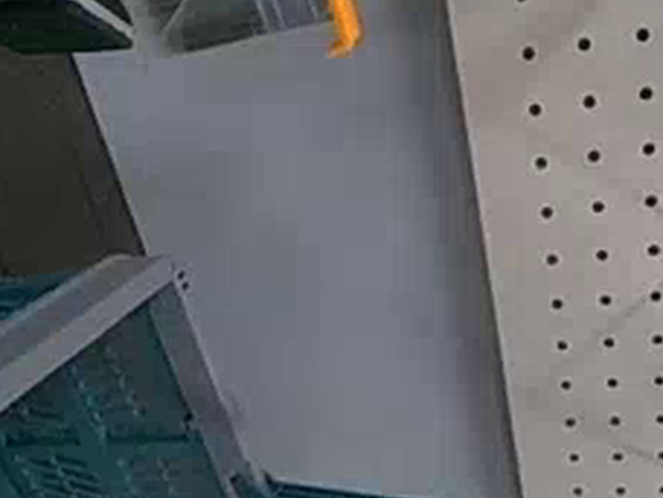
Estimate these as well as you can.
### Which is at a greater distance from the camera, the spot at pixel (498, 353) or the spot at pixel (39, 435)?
spot at pixel (498, 353)

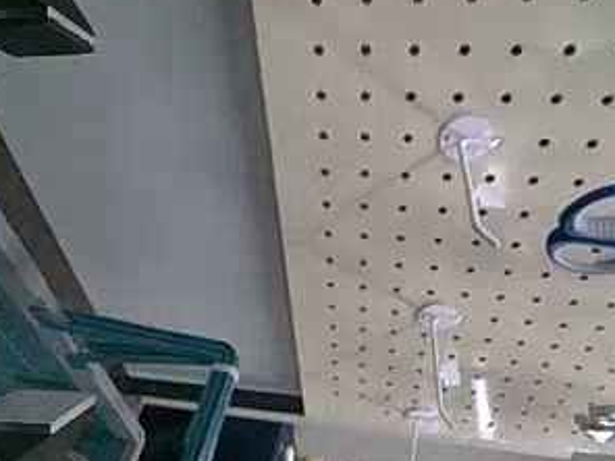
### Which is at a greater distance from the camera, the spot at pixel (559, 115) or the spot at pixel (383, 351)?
spot at pixel (383, 351)

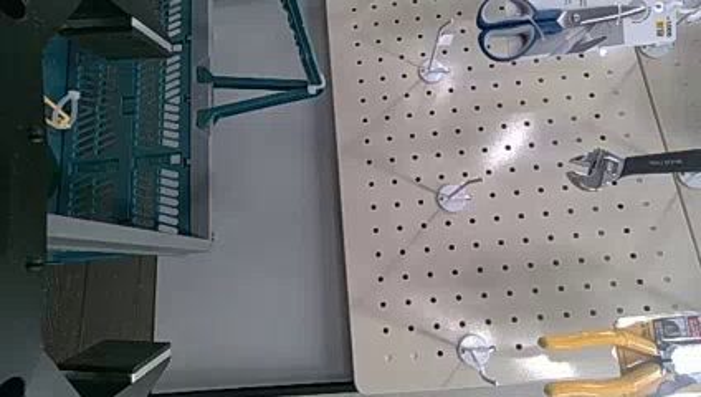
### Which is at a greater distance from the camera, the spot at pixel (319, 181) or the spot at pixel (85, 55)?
spot at pixel (319, 181)

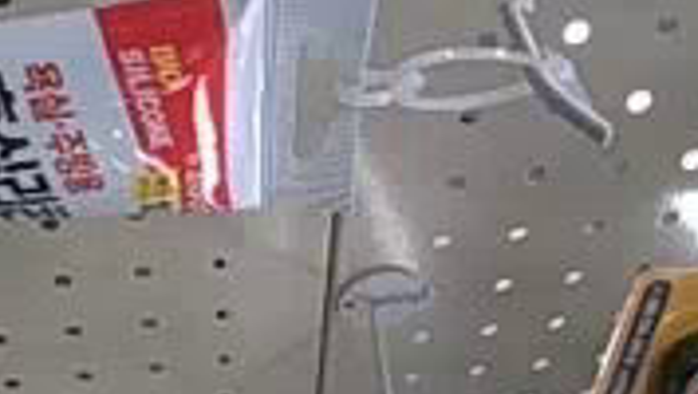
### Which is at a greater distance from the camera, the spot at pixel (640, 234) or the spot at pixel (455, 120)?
spot at pixel (640, 234)

